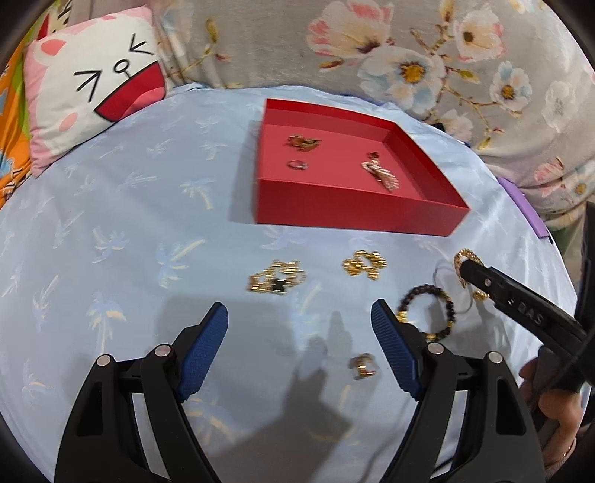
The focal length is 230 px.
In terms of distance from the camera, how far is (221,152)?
0.910 feet

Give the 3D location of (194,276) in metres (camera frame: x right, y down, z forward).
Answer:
(-0.078, 0.027, 0.160)

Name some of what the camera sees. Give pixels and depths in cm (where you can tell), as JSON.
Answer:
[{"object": "cat-face cushion", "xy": [92, 89]}, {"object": "small gold earring", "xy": [363, 365], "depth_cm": 13.8}, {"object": "clover necklace", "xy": [277, 281]}, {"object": "gold chain", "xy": [364, 263]}, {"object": "dark beaded bracelet", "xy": [428, 313]}]

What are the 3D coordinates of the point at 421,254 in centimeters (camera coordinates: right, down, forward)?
(13.4, 1.4, 22.1)

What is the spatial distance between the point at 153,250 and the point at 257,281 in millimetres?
94

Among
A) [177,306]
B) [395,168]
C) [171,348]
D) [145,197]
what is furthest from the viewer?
[395,168]

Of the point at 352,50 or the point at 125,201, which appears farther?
the point at 352,50

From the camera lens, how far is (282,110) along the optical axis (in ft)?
1.104

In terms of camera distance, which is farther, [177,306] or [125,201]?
[125,201]

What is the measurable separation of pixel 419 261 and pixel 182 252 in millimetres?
225

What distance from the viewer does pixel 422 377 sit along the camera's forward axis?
0.197 feet

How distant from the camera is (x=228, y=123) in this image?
32.7cm

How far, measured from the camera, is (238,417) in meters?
0.104

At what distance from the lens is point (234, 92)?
39.4 cm

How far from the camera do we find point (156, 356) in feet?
0.208

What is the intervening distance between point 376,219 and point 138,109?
0.488 metres

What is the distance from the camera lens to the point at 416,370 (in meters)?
0.063

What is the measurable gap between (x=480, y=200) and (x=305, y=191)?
41.3 centimetres
